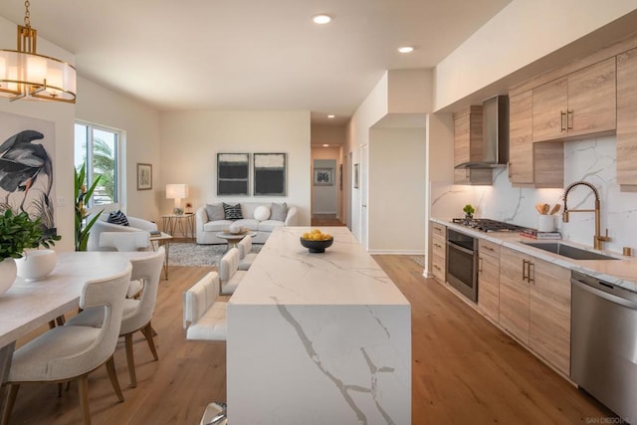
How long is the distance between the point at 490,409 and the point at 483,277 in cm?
171

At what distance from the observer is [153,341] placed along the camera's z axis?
322 centimetres

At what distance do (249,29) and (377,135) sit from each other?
3.75m

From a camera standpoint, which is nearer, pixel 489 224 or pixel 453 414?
pixel 453 414

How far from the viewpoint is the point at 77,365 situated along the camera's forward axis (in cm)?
196

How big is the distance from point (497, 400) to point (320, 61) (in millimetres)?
4207

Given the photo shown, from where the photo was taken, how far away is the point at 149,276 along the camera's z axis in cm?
254

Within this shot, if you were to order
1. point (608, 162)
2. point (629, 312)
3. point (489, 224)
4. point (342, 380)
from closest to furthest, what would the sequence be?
point (342, 380) < point (629, 312) < point (608, 162) < point (489, 224)

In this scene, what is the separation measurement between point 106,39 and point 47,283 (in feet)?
10.4

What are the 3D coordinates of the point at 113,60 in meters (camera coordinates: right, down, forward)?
(-2.62, -1.95, 5.11)

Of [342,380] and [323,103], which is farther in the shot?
[323,103]

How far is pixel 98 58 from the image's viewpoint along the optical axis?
5020 mm

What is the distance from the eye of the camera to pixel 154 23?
3873 millimetres

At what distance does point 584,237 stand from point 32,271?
3.92m

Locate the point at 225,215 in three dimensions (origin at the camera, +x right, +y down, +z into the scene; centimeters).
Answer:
(-204, 7, 873)

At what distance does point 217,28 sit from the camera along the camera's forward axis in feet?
13.1

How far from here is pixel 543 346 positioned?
2854 mm

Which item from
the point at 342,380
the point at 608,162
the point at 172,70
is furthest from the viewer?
the point at 172,70

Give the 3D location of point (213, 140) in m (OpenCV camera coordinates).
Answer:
(-2.40, -1.64, 9.11)

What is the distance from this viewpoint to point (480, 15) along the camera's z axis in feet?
12.0

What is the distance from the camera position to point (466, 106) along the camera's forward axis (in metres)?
4.88

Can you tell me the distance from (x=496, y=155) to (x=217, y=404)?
11.6ft

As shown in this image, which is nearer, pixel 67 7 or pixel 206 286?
pixel 206 286
